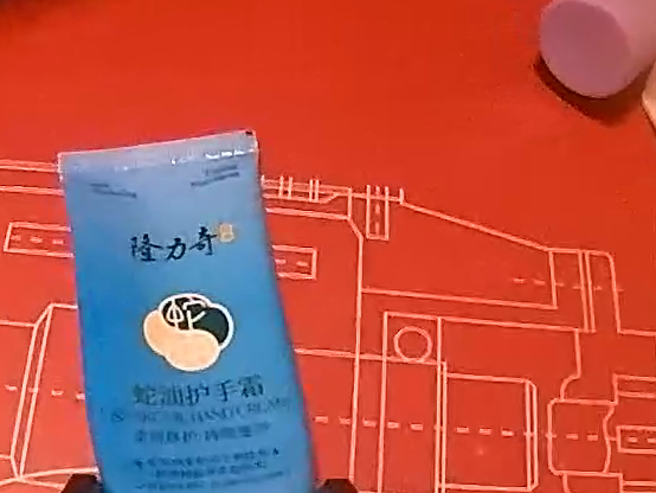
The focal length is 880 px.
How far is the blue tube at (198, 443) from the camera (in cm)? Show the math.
True size ≈ 3.9 cm
Edges: (94, 456), (307, 430)
Size in the image = √((307 - 94)² + (456 - 430)²) = 215 px
Depth = focal length · true size / size in the image = 880 · 3.9 / 215 = 16.0 cm
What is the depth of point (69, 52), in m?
0.22
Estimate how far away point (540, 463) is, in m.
0.17
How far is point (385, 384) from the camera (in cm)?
18.2
